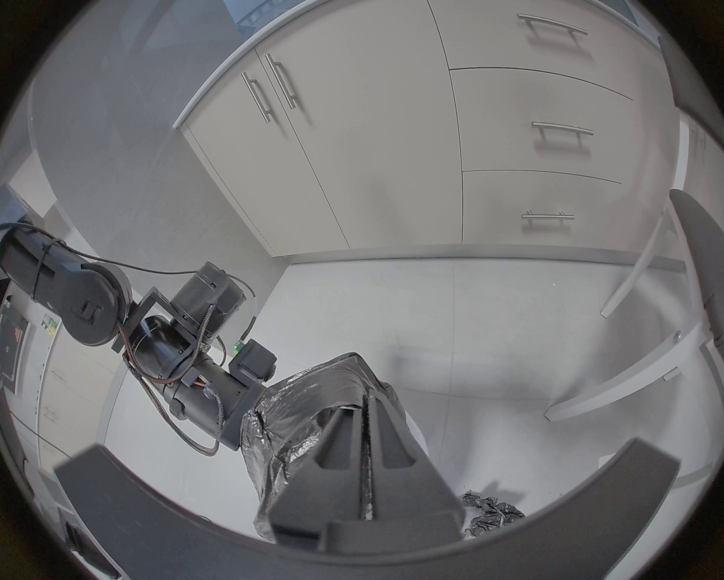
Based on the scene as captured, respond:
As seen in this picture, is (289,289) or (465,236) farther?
(289,289)

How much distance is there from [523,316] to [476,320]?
0.142 metres

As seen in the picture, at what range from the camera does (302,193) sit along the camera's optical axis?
0.551m

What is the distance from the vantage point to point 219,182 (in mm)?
568

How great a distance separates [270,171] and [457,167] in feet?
1.706

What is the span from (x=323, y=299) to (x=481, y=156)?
26.11 inches

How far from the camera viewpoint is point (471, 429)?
344 mm

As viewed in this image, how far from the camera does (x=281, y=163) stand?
0.477m

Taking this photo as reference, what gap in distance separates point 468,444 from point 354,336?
0.423 m

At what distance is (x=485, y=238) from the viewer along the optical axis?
50.5 cm

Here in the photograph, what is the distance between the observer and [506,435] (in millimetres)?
304

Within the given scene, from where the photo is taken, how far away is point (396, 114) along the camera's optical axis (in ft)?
1.057

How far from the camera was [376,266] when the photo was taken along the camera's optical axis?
0.764m

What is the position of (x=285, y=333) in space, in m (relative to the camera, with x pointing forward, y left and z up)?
(0.694, 0.287, -0.160)

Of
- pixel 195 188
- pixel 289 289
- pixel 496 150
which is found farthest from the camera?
pixel 289 289

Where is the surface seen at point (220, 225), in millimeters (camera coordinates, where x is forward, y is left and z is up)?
(619, 537, 248)

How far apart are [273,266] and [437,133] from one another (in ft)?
2.736

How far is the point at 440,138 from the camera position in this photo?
1.109 ft

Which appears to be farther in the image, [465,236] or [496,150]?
[465,236]

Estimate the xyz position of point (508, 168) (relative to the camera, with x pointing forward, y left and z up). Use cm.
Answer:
(33.4, -33.3, 27.7)

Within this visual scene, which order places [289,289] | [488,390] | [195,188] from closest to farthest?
[488,390], [195,188], [289,289]

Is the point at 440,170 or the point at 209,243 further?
the point at 209,243

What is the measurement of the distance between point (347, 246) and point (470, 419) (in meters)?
0.636
